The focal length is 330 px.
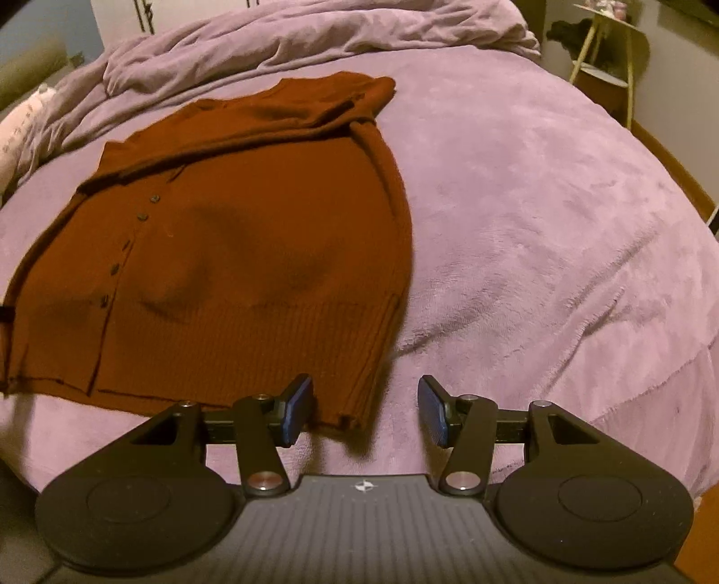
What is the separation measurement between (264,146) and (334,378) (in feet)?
0.878

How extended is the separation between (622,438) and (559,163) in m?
0.242

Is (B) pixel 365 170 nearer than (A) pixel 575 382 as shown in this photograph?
No

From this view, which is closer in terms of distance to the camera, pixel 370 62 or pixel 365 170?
pixel 365 170

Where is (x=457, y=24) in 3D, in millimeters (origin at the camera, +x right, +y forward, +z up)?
(213, 552, 644)

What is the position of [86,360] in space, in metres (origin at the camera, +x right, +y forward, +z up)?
(-0.205, 0.183, -0.042)

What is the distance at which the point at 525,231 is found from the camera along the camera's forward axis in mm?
204

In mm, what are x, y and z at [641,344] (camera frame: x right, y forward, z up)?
(181, 164, -27)

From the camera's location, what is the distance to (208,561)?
34 millimetres

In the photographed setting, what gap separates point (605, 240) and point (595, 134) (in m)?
0.238

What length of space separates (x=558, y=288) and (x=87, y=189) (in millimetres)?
542

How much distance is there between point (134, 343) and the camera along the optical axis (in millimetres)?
188

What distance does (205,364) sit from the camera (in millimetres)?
178

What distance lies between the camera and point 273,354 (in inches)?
6.98

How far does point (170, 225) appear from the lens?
9.43 inches

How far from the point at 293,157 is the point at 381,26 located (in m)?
0.536

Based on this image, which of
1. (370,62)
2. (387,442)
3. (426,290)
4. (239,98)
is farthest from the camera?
(370,62)

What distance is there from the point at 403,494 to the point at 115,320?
23.5cm

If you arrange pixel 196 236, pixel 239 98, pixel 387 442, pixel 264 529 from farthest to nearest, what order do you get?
pixel 239 98 > pixel 196 236 > pixel 387 442 > pixel 264 529

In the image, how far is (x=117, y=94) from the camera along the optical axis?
570 mm

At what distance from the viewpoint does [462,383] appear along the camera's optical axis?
0.168 metres

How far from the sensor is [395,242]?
7.92 inches

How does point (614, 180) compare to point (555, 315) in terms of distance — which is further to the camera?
point (614, 180)
